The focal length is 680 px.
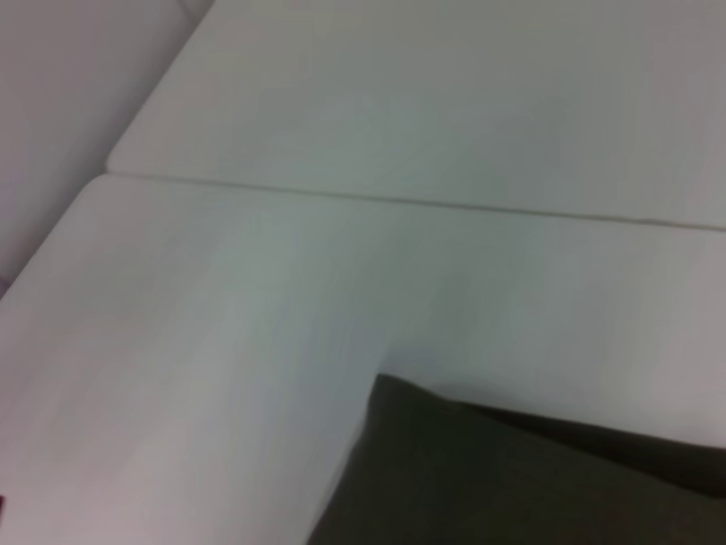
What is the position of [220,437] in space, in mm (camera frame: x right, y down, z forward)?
(-100, 108, 461)

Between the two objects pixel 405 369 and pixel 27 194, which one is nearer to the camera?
pixel 405 369

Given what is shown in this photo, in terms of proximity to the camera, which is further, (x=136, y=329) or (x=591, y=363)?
(x=136, y=329)

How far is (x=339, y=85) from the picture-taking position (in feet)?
2.046

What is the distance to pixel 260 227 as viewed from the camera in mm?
566

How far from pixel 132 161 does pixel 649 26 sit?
0.517 m

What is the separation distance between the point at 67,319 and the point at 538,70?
458 millimetres

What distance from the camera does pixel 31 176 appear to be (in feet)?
2.418

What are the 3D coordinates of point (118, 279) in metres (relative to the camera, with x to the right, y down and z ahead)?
(-0.227, 0.004, 0.625)

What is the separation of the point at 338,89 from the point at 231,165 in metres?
0.121

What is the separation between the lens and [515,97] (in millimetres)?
506

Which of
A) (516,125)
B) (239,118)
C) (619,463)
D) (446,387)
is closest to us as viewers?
(619,463)

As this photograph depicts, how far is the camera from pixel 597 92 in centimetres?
47.0

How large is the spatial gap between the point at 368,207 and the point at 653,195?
201 millimetres

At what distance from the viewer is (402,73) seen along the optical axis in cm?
58.8

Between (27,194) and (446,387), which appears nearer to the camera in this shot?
(446,387)

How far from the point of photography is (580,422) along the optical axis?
35.1cm

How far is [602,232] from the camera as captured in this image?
16.04 inches

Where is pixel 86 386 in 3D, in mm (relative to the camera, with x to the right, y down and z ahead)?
(-230, 90, 563)

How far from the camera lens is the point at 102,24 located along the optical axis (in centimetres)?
77.0

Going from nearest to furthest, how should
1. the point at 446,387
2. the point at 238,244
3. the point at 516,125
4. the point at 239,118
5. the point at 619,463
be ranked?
the point at 619,463
the point at 446,387
the point at 516,125
the point at 238,244
the point at 239,118

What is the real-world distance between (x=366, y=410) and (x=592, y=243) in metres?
0.166

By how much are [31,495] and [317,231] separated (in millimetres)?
294
